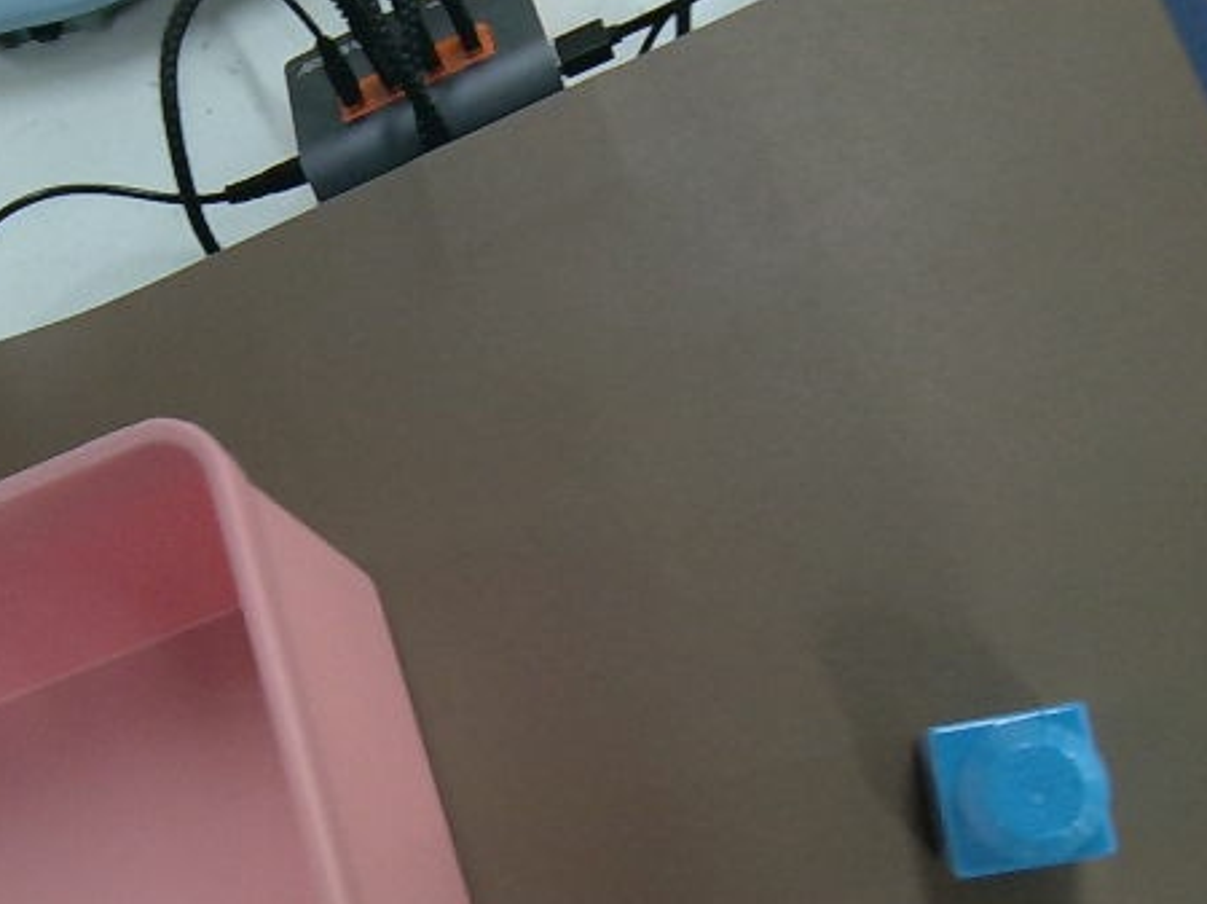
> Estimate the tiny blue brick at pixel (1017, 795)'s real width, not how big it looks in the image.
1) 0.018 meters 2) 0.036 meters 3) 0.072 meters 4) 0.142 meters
2) 0.036 meters
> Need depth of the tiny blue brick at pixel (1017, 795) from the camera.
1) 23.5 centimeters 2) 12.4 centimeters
1) 23.5 centimeters
